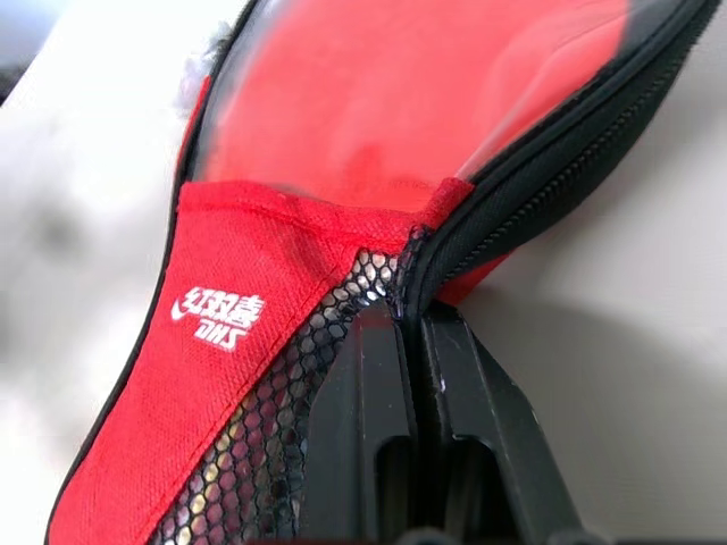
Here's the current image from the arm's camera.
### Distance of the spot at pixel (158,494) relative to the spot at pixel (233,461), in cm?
2.1 cm.

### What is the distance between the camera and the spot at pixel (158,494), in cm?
9.9 cm.

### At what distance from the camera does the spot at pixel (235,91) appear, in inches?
7.9 in.

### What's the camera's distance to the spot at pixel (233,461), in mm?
95 mm.

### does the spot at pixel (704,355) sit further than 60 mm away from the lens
Yes.

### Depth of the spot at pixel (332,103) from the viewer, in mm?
156 mm.

